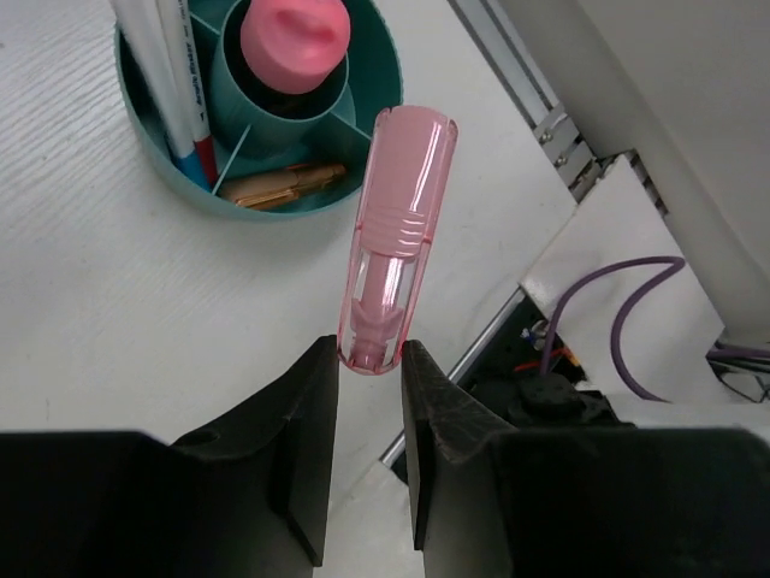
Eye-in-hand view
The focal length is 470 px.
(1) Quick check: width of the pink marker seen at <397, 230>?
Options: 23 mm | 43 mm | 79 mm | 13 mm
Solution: 23 mm
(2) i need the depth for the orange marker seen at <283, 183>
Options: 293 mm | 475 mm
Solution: 293 mm
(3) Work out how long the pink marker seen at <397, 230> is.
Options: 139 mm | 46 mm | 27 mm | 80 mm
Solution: 80 mm
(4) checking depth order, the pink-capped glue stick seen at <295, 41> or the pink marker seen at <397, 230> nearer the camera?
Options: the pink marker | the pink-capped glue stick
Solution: the pink marker
